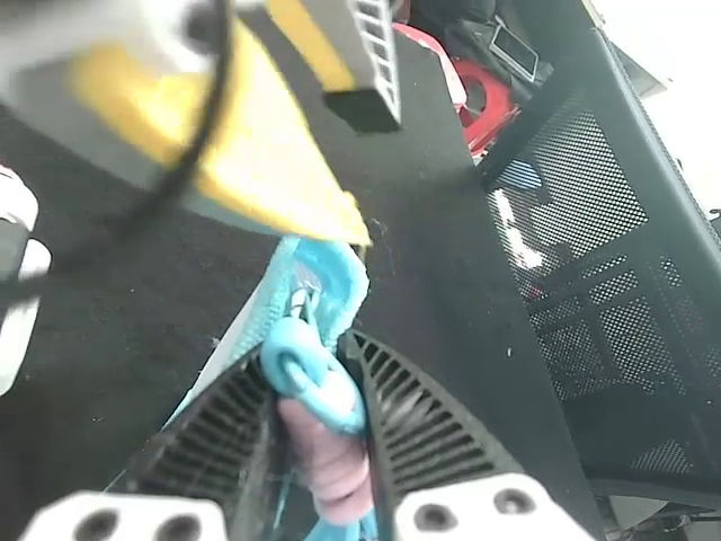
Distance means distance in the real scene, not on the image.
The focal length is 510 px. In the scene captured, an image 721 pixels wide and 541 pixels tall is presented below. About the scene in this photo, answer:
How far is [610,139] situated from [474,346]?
0.906ft

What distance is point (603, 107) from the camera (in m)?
0.536

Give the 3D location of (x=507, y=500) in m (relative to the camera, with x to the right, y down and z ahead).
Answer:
(0.024, 0.037, 0.079)

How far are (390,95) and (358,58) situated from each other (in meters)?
0.019

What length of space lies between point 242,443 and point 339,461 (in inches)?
1.08

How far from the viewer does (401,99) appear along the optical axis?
0.520 meters

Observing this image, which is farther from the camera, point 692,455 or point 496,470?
point 692,455

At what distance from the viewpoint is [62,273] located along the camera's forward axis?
0.881 feet

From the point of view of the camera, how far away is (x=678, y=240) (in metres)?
0.487

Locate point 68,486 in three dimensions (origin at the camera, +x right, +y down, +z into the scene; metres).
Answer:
(-0.133, 0.104, 0.238)

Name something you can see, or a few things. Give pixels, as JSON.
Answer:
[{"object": "black mesh rack", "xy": [585, 224]}]

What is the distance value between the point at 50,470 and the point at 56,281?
0.092 m

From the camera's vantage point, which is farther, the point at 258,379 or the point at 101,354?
the point at 101,354

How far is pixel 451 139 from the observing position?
545 mm

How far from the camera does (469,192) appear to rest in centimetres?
52.4

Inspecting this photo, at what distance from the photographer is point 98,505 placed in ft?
0.243

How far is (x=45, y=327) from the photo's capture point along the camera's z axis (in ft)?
0.835

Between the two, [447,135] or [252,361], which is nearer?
[252,361]
